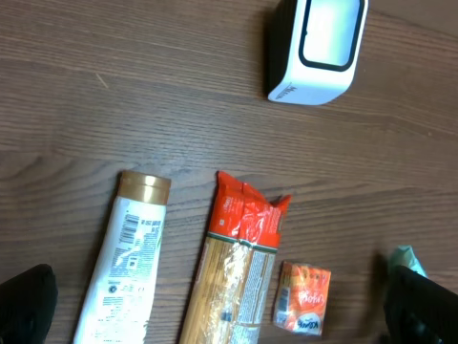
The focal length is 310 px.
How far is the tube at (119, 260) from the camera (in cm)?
28.9
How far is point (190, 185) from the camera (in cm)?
34.7
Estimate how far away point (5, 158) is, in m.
0.288
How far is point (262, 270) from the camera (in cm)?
33.1
